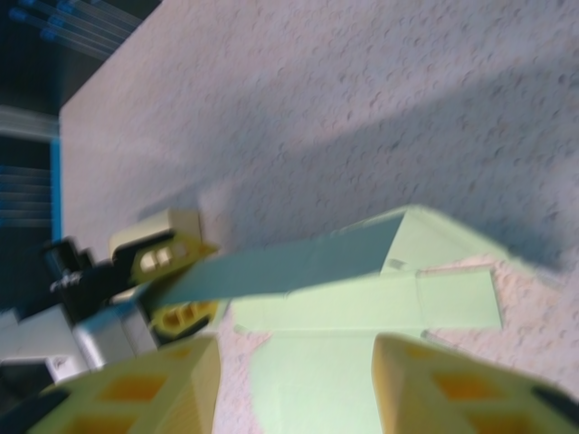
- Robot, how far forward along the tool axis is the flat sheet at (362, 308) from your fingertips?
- approximately 5.4in
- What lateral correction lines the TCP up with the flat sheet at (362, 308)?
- right: 2.0in
